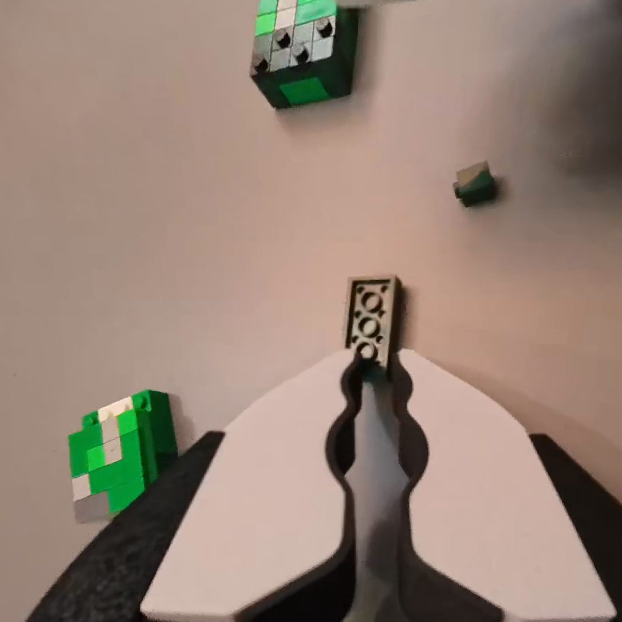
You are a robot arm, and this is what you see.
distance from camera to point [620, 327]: 12 cm.
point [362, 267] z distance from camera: 16 cm.
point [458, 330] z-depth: 14 cm.
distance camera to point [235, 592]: 6 cm.
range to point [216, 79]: 22 cm.
